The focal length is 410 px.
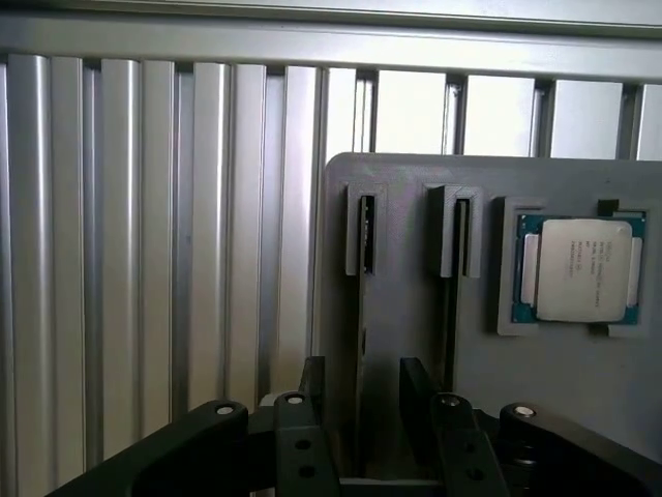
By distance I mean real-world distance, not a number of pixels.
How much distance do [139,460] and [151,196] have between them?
0.420 ft

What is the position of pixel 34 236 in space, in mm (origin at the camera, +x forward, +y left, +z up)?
(181, 133, 8)

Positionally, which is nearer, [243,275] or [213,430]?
[213,430]

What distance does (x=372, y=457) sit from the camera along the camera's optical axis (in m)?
0.184

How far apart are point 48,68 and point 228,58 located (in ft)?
0.260

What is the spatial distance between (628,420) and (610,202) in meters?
0.101

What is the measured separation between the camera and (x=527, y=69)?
18.0cm

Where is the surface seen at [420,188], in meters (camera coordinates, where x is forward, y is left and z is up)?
(0.175, -0.039, 0.028)

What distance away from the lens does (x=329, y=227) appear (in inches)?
7.06

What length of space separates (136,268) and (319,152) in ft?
0.322

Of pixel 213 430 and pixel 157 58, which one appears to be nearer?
pixel 213 430

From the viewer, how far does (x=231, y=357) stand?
18.6cm

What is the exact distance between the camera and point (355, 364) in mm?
182

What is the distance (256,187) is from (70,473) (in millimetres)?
158

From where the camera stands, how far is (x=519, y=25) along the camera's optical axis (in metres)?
0.179

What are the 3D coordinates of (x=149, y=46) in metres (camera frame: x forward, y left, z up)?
(0.177, 0.079, 0.091)

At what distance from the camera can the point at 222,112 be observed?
0.180 m

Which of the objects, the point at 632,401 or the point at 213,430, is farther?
the point at 632,401

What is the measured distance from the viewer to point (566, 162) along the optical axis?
17.6 cm

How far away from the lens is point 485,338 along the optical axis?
18.0cm

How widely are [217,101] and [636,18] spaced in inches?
7.43
